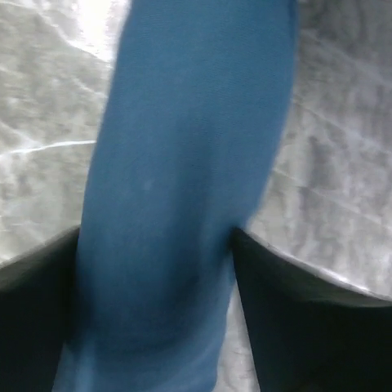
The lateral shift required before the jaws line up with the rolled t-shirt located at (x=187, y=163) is 0.5 in right.
